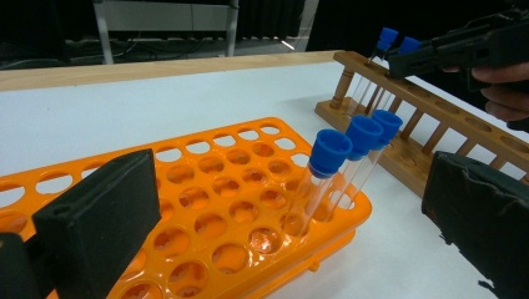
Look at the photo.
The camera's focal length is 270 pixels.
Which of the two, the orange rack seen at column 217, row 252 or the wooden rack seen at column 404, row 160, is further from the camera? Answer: wooden rack
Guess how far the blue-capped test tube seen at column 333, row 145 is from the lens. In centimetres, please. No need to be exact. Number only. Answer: 12
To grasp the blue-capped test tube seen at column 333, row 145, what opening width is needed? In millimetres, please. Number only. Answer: 14
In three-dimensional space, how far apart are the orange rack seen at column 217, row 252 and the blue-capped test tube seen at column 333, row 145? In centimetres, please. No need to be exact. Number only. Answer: 8
